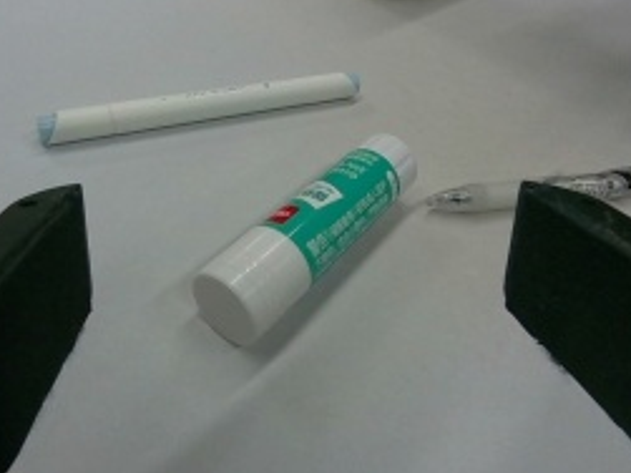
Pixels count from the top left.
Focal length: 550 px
<question>If pixels are streamed from the bottom row upward, does the glue stick @ x=262, y=272 arrive after the white pen @ x=147, y=114?
Options: yes | no</question>
<answer>no</answer>
<question>Which direction, left or right, should a viewer glance to move from the glue stick @ x=262, y=272 over to the white pen @ x=147, y=114 in this picture?
Options: left | right</question>
<answer>left</answer>
<question>If the arm adds an item to the right end of the row formed by the glue stick @ x=262, y=272 and the white pen @ x=147, y=114, which one does it go next to, the glue stick @ x=262, y=272 or the white pen @ x=147, y=114?
Options: the glue stick | the white pen</question>
<answer>the glue stick</answer>
